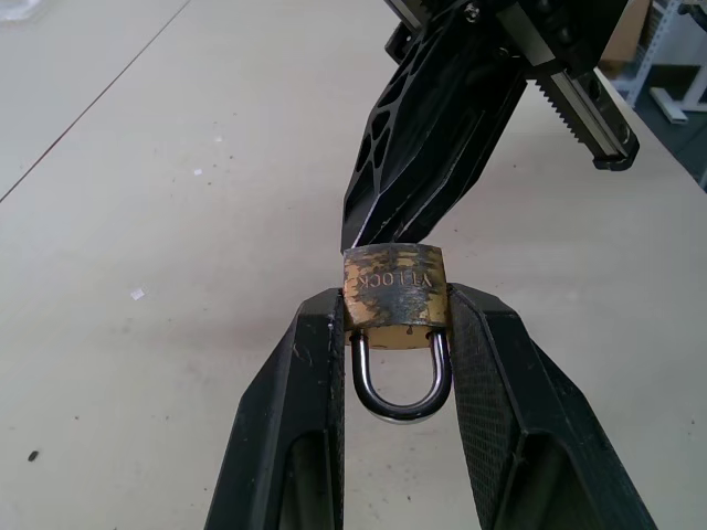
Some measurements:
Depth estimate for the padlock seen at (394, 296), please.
Maybe 9.1 cm.

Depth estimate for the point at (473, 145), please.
Maybe 11.4 cm.

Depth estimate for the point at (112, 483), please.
Maybe 13.7 cm.

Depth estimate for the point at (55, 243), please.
Maybe 21.5 cm.

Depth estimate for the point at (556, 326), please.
Maybe 17.6 cm.

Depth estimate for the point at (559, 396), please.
Maybe 6.3 cm.

